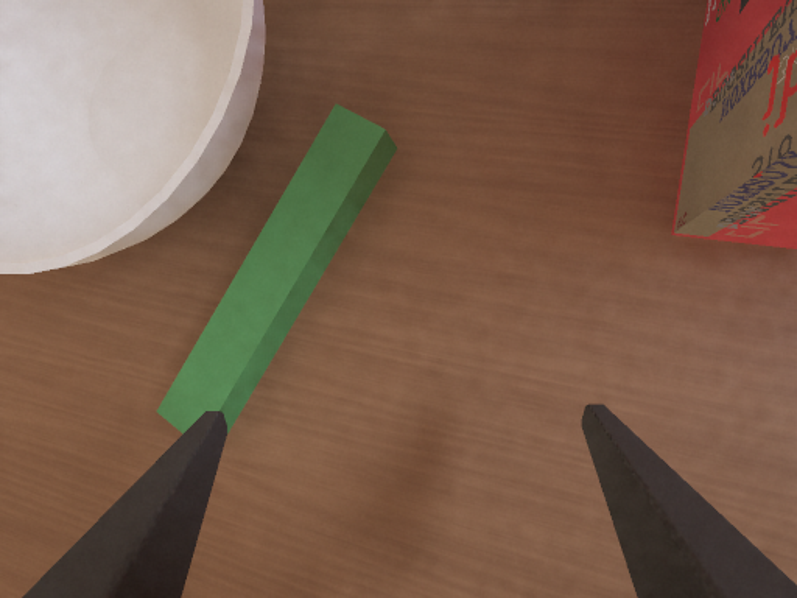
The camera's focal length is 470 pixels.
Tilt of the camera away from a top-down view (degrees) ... 15
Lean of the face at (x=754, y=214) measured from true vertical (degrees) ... 0
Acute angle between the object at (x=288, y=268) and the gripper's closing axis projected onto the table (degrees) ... 57
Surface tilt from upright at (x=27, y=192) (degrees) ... 42
